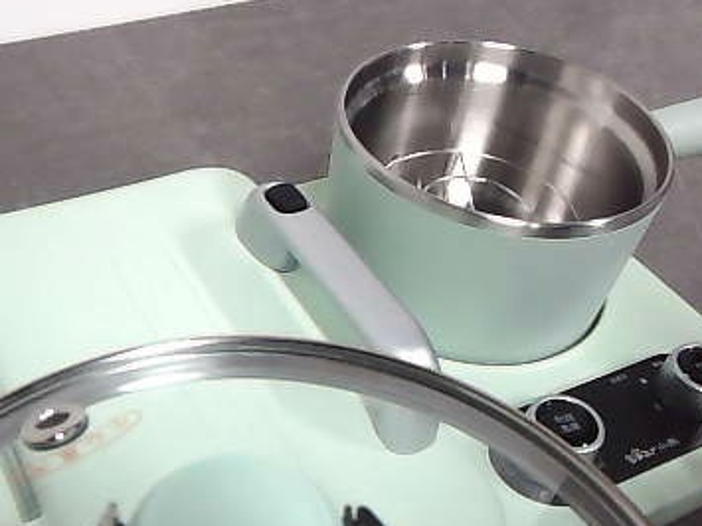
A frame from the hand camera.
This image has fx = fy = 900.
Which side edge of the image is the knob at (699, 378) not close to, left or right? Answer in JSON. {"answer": "left"}
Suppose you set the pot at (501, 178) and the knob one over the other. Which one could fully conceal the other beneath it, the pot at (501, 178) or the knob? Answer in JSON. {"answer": "the pot"}
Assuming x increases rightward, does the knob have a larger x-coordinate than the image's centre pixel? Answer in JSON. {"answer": "yes"}
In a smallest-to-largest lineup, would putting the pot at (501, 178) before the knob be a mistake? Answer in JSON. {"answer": "yes"}
